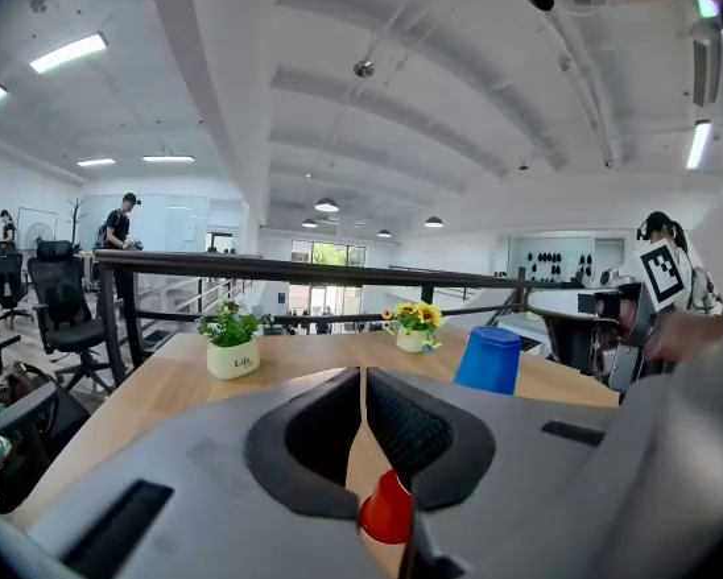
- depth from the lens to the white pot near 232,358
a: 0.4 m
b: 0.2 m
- a
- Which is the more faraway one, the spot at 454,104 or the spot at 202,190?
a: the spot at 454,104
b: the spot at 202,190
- b
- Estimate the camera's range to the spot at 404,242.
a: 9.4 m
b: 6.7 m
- b
